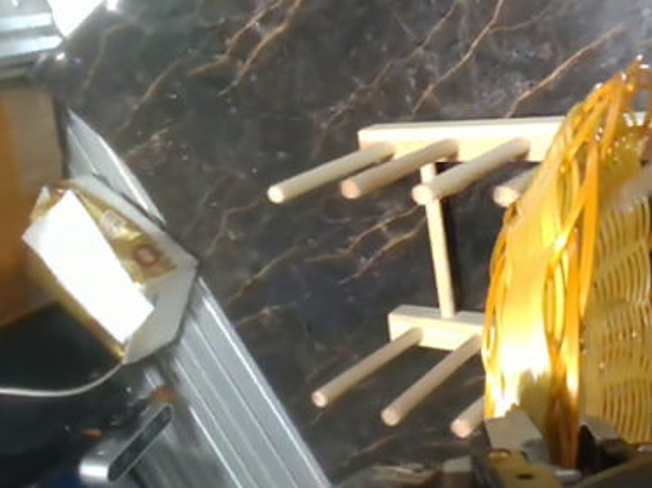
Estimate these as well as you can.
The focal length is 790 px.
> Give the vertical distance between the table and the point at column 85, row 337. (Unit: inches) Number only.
1.9
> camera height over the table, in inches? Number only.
15.3
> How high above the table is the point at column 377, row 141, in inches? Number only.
0.8
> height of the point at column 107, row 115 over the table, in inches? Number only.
0.0
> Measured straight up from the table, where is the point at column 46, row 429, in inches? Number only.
3.4
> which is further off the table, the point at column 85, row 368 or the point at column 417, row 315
point at column 85, row 368
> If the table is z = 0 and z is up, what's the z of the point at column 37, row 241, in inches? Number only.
2.0
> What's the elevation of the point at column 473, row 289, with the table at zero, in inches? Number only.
0.0
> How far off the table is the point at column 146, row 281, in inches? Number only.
1.8
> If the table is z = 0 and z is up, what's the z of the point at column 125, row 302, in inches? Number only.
2.1
